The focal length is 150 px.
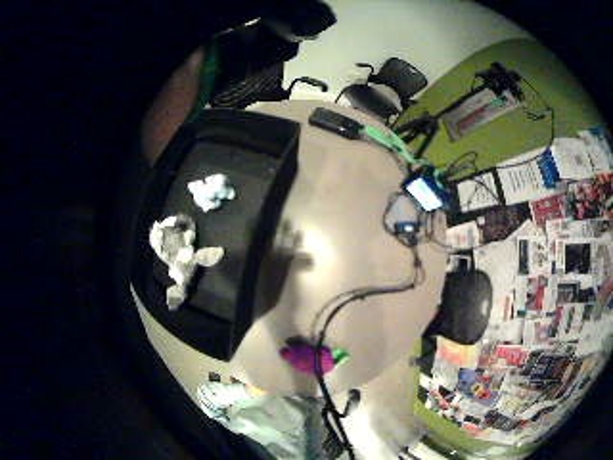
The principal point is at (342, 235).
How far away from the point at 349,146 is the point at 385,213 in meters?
0.242

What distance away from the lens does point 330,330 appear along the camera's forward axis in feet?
1.042

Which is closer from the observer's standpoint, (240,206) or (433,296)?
(240,206)

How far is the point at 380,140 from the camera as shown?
439 mm

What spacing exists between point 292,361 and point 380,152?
24.86 inches

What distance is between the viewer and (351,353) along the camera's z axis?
322mm

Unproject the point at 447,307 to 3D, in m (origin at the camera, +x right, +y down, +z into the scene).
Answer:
(0.544, 0.379, 0.594)

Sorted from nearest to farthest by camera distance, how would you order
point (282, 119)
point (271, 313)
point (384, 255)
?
point (282, 119)
point (271, 313)
point (384, 255)

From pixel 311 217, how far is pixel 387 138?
414mm

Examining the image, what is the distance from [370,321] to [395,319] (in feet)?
0.268

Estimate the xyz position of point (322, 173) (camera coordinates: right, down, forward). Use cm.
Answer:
(-5.4, -16.6, 37.1)

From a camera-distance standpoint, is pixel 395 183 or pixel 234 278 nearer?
pixel 234 278

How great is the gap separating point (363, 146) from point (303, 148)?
0.640ft

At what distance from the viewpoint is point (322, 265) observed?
0.334 metres

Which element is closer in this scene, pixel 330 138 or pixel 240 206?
pixel 240 206

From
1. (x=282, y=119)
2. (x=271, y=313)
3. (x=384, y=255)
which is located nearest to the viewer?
(x=282, y=119)

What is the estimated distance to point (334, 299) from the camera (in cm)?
32.5

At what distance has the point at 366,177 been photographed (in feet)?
1.351

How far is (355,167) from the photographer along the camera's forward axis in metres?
0.406

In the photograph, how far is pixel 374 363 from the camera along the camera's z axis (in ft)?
1.086

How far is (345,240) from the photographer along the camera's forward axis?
360 millimetres

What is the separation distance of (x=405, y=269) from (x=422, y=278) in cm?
8.2

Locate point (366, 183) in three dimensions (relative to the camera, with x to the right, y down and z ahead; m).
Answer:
(0.070, -0.152, 0.408)
